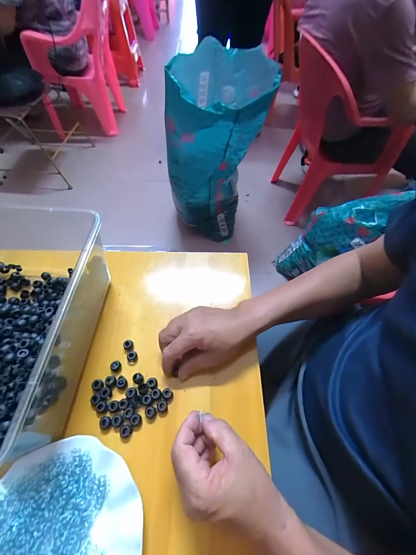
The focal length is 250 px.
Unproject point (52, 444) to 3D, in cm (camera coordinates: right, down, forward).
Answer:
(-18.7, 20.2, 30.3)

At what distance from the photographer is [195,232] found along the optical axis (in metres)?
1.11

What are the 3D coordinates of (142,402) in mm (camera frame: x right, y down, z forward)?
(-90, 173, 347)

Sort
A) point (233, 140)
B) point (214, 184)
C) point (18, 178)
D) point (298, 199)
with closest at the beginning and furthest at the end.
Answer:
point (233, 140), point (214, 184), point (298, 199), point (18, 178)

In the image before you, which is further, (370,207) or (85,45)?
(85,45)

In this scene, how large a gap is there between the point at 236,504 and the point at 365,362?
217 mm

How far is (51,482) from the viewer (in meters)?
0.29

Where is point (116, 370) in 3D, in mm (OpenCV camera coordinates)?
(-135, 138, 371)

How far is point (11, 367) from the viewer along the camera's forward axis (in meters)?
0.31

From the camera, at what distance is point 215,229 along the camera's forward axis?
110.5 centimetres

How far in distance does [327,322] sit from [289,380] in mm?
126

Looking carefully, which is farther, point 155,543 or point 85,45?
point 85,45

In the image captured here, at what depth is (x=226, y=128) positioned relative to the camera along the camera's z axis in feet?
2.35

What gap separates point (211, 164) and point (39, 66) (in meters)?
1.15

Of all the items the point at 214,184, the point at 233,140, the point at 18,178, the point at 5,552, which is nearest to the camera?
the point at 5,552

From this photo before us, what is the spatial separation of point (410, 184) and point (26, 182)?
1.95 meters

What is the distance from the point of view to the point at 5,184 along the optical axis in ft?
4.36

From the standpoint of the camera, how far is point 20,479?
0.945 feet

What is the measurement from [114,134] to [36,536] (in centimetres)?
183.4

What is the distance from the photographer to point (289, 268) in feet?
3.32

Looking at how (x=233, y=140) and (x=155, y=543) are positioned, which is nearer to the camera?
(x=155, y=543)

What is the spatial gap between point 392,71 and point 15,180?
5.079 feet

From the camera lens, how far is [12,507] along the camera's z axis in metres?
0.28
